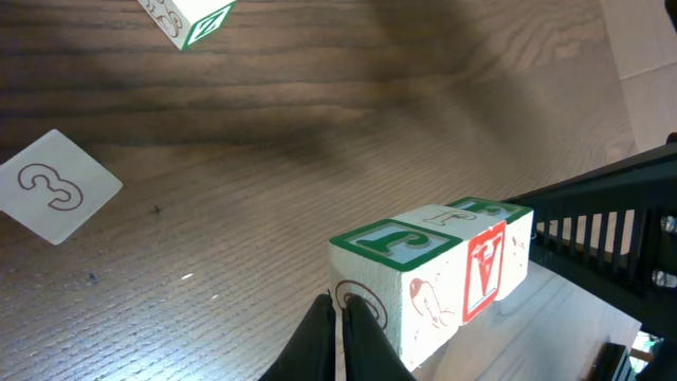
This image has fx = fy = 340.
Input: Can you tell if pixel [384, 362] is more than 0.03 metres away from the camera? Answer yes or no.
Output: yes
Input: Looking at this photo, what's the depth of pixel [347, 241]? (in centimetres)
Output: Its depth is about 10 centimetres.
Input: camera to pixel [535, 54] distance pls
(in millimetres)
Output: It's roughly 434 millimetres from the lens.
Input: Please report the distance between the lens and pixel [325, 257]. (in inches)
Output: 9 inches or so.
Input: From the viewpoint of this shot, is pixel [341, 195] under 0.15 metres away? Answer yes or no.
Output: no
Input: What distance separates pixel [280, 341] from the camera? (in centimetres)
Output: 19 centimetres from the camera.
